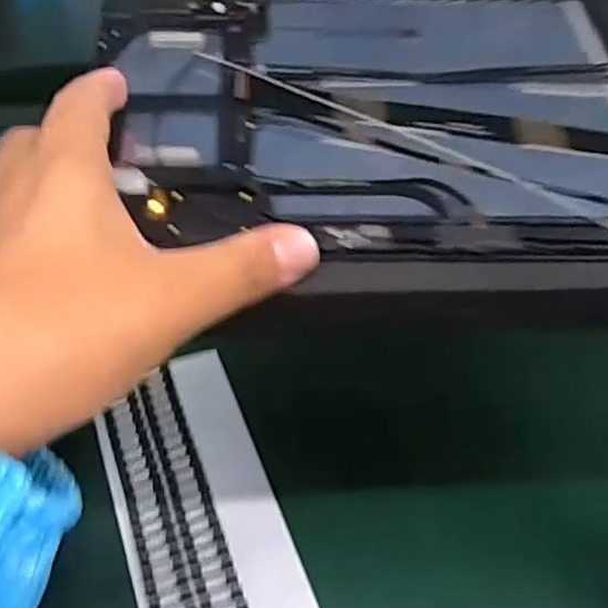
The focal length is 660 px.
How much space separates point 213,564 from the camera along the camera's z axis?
0.29 m

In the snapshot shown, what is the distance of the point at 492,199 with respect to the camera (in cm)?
21.7

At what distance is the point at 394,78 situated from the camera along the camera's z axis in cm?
25.7

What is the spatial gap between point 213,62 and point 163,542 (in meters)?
0.21

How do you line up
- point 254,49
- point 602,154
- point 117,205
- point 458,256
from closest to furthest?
point 117,205
point 458,256
point 602,154
point 254,49

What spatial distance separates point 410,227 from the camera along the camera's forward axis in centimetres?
20.6

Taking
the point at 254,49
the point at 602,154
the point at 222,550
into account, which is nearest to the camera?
the point at 602,154

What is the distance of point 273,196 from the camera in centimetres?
21.2

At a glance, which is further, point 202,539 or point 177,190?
point 202,539

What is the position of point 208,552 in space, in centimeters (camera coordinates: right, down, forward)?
(-4.4, 11.5, 29.4)

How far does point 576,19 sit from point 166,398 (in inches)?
10.14

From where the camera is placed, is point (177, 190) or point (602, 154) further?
point (602, 154)

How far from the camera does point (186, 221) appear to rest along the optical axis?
0.20 meters

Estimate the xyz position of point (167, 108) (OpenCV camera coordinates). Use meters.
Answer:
(-0.049, -0.069, 0.238)

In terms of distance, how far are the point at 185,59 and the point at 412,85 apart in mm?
85

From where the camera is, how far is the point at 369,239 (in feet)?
0.66

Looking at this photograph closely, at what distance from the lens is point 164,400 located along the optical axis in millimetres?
348

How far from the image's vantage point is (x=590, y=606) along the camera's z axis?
294 mm

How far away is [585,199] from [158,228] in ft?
0.45

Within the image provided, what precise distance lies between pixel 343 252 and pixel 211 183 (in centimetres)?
4.9

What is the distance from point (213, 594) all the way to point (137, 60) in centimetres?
22.3

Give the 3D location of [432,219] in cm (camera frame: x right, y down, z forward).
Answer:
(3.9, -2.5, 20.9)

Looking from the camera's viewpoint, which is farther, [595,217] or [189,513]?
[189,513]
